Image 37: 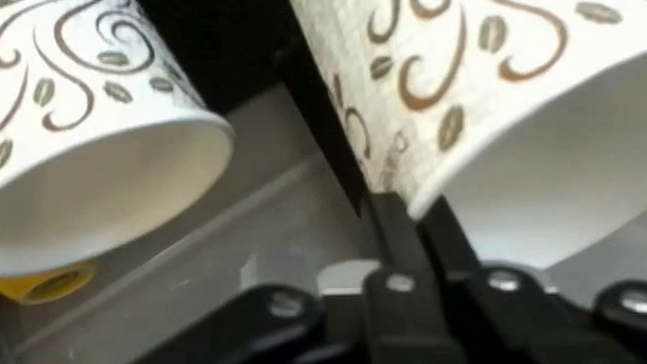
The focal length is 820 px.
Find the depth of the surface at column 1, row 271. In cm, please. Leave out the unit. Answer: 23.6
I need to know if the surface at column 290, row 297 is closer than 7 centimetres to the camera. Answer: no
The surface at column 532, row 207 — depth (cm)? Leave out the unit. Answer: 21.3
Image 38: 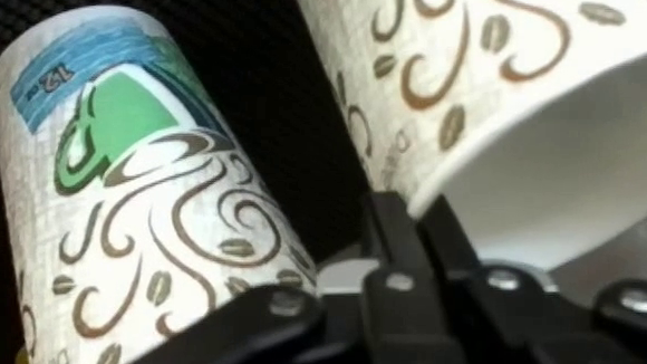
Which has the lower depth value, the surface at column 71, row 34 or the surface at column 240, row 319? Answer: surface at column 240, row 319
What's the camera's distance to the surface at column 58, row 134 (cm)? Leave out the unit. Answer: 20.4
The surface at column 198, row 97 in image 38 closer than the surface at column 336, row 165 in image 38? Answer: yes
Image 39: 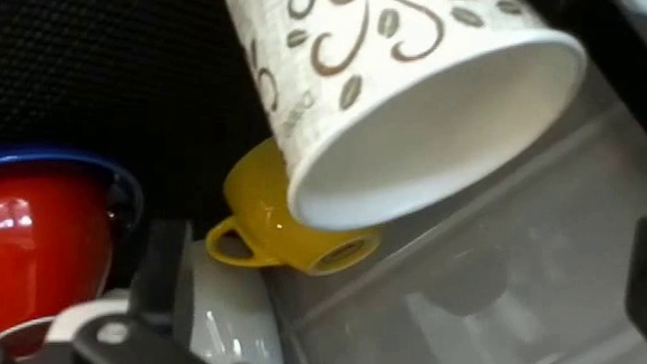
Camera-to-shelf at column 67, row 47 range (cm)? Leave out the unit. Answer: 29.1
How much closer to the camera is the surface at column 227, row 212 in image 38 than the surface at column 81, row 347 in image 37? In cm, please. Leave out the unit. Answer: 32.2
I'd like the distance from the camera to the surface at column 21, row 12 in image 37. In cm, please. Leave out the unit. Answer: 21.0
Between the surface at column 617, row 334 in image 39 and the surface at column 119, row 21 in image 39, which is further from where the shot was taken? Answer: surface at column 617, row 334 in image 39
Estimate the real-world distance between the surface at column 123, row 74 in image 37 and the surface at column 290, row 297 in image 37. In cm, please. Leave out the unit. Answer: 10.9
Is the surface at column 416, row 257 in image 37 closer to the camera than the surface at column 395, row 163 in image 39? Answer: yes
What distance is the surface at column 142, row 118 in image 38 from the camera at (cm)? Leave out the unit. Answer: 20.4
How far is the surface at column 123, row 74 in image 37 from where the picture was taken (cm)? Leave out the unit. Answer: 20.8
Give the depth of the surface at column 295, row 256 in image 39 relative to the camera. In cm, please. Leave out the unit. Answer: 43.5
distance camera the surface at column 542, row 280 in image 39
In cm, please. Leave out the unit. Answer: 46.8
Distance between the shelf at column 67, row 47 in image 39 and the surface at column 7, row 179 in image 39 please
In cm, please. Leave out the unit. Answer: 6.2
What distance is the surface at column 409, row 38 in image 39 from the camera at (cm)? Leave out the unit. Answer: 19.0
